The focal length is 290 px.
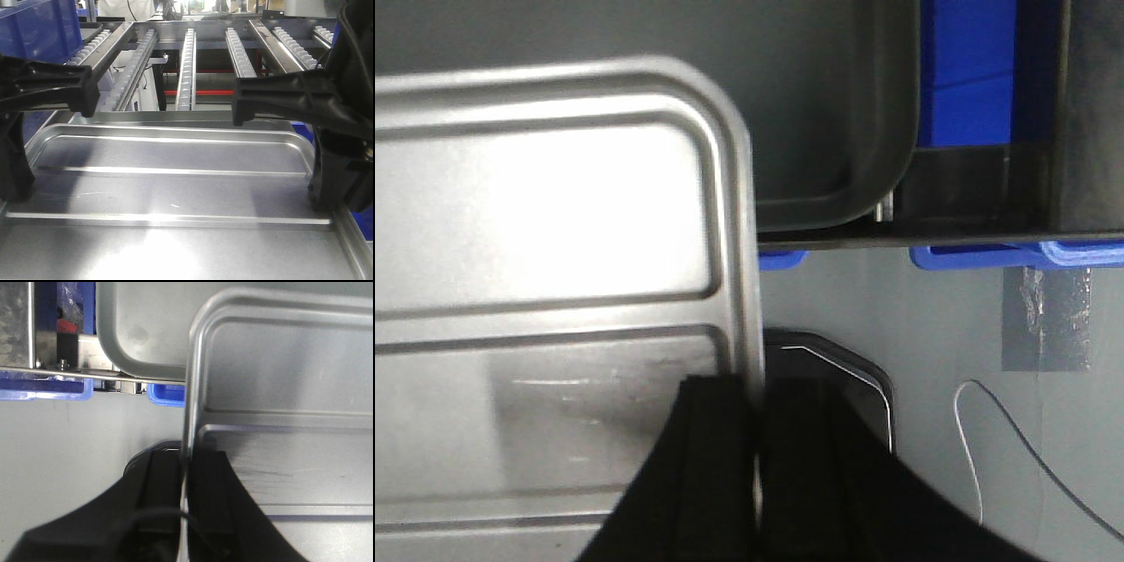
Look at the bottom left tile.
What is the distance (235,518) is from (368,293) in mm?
192

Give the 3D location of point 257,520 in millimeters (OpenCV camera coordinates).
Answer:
(20, 28, 73)

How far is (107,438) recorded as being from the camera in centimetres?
100.9

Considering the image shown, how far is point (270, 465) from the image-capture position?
5.54 inches

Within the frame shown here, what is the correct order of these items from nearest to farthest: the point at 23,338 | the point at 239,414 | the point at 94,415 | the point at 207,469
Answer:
the point at 207,469
the point at 239,414
the point at 23,338
the point at 94,415

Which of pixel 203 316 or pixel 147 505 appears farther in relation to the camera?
pixel 203 316

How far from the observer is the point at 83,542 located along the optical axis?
5.6cm

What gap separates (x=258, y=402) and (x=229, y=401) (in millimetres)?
14

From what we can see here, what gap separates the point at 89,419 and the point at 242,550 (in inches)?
38.79

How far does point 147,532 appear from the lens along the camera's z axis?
7.1 centimetres

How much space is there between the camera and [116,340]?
22.4 cm

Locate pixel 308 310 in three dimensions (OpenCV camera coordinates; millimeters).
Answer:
(53, -40, 120)

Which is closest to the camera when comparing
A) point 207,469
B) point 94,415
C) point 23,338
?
point 207,469

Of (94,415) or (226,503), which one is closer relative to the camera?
(226,503)

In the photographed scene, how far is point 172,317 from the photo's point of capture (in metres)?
0.225

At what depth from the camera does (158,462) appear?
101mm

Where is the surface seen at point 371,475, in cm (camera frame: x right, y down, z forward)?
(9.7, 3.4, 14.7)

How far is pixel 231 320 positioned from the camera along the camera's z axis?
0.389 feet

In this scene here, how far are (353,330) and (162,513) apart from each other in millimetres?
115

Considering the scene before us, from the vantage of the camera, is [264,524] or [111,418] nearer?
[264,524]

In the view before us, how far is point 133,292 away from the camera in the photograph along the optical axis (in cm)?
21.8

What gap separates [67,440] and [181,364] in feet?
2.822

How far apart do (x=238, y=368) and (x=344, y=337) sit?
0.161 feet
